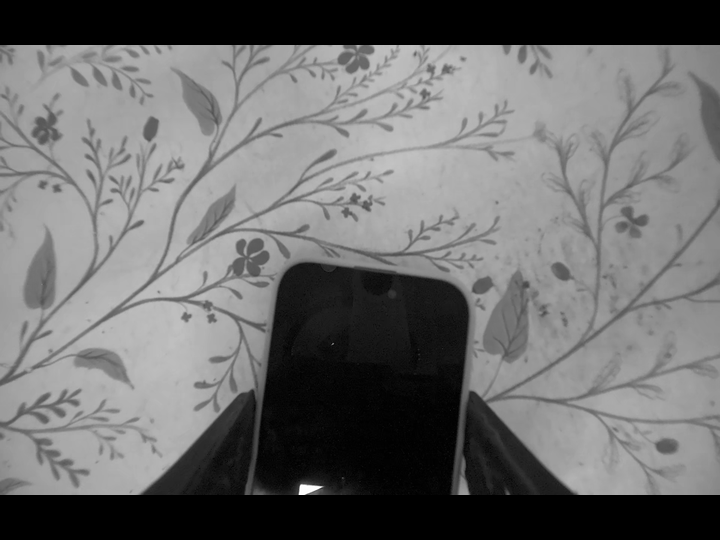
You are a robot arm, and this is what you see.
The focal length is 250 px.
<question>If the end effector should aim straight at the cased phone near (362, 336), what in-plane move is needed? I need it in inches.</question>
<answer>right: 0.1 in, up: 0.8 in</answer>
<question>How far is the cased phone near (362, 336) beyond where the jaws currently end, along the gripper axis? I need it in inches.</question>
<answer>0.5 in</answer>
